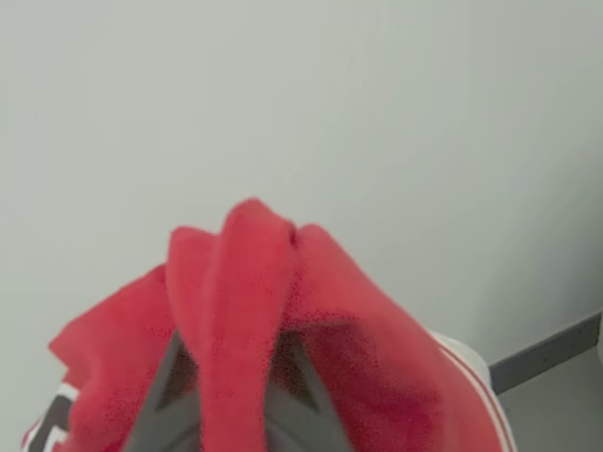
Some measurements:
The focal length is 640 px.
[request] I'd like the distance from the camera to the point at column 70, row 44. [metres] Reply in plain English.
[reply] The depth of the point at column 70, row 44 is 0.345 metres.
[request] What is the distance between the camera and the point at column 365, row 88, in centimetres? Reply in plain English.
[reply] Looking through the camera, the point at column 365, row 88 is about 45.0 centimetres away.
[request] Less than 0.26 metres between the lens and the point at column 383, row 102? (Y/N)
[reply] N.
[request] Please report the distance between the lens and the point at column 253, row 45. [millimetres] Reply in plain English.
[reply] The point at column 253, row 45 sits 398 millimetres from the camera.
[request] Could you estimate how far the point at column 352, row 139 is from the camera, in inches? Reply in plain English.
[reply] The distance from the camera to the point at column 352, row 139 is 18.2 inches.
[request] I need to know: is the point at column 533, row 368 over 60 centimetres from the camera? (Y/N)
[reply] Y.
